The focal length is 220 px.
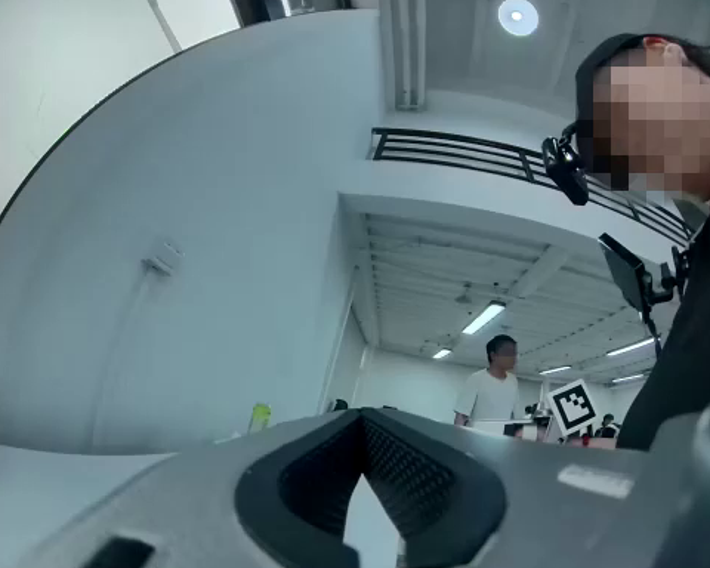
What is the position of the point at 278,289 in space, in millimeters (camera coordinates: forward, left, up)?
(1130, 397, -24)

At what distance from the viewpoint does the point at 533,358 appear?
4342mm

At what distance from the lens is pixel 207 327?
689 mm

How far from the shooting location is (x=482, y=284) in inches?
104.46

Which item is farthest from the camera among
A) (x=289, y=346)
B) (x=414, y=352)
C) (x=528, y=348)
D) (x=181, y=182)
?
(x=414, y=352)

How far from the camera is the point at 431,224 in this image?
2106 millimetres

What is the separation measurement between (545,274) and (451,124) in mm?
2265

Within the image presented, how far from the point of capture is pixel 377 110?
2.474 meters

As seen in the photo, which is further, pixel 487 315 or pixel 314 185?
pixel 487 315

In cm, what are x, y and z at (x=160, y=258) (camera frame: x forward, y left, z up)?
(48.6, 51.8, 8.0)

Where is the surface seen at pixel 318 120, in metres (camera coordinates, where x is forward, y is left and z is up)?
(1.199, 0.213, 0.995)

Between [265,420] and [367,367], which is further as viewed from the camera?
[367,367]

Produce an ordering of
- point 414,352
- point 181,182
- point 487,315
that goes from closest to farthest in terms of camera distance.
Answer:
1. point 181,182
2. point 487,315
3. point 414,352

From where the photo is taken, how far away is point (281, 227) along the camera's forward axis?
106.8 cm

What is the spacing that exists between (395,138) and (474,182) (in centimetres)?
123.2

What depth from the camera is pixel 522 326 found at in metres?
3.203

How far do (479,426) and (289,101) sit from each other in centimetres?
134.3

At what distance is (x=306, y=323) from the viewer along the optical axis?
60.56 inches

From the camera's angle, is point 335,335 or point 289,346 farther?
point 335,335

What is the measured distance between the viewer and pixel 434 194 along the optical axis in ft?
5.227

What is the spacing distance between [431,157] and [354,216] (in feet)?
3.501

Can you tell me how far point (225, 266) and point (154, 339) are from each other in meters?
0.349

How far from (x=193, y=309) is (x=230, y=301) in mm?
173
